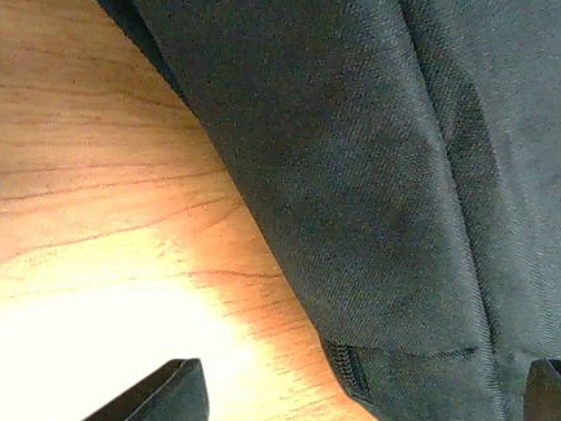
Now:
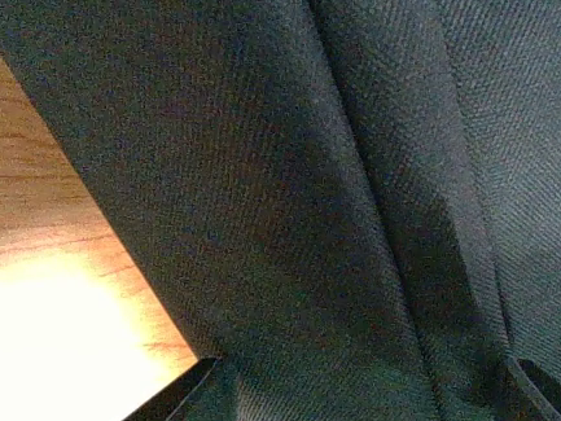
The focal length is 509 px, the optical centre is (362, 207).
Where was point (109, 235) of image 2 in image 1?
[189, 174]
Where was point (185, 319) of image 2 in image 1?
[266, 214]
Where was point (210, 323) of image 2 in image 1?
[286, 214]
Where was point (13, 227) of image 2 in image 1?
[120, 164]
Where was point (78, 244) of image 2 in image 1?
[166, 181]
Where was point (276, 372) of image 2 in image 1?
[337, 252]
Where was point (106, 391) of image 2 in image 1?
[188, 308]
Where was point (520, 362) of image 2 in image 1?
on the gripper
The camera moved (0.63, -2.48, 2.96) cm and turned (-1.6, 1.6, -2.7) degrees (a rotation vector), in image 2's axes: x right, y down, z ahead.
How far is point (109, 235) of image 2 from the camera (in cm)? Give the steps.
Match in image 1: (189, 174)
Lens distortion: small
With the camera's turn undone = (189, 174) rotated by (1.6, -1.6, 2.7) degrees = (175, 151)
Disparity in y = 151 - 235 = -84 px
Pixels from centre = 151 - 207 = -56 px
Depth = (focal length * move down - pixels from centre * move ahead) / disparity = (509 * (-2.48) - (-56) * 2.96) / (-84) = (-1262.32 - (-165.76)) / (-84) = -1096.56 / (-84) = 13.1 cm
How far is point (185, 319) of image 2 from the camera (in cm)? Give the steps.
Match in image 1: (266, 214)
Lens distortion: small
With the camera's turn undone = (266, 214) rotated by (1.6, -1.6, 2.7) degrees = (251, 195)
Disparity in y = 195 - 319 = -124 px
Pixels from centre = 195 - 207 = -12 px
Depth = (focal length * move down - pixels from centre * move ahead) / disparity = (509 * (-2.48) - (-12) * 2.96) / (-124) = (-1262.32 - (-35.52)) / (-124) = -1226.8 / (-124) = 9.9 cm
